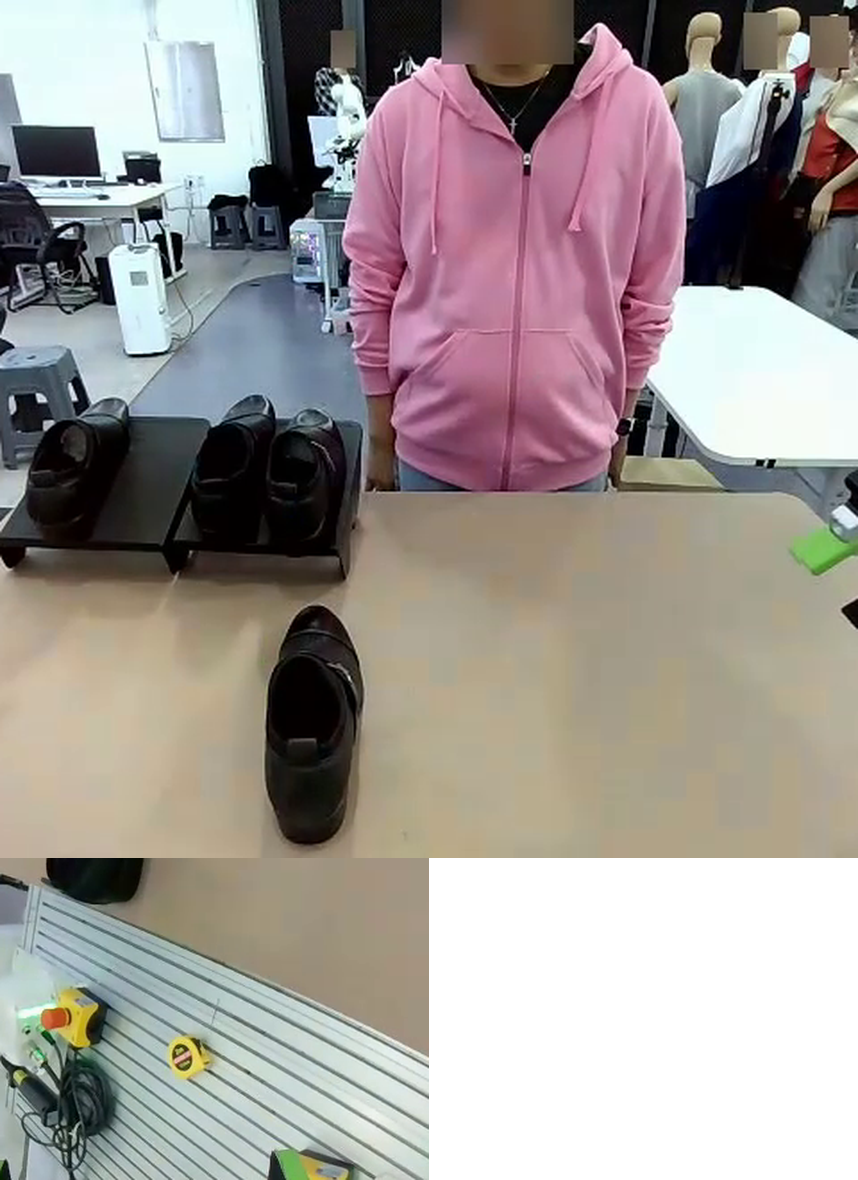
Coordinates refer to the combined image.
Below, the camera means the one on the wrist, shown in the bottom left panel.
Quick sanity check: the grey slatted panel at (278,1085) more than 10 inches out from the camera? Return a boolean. true
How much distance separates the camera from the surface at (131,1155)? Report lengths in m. 0.823
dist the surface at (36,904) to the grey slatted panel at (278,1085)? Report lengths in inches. 24.3
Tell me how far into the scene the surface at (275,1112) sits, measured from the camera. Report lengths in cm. 62.4
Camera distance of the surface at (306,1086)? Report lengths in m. 0.592
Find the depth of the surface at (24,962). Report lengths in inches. 36.9
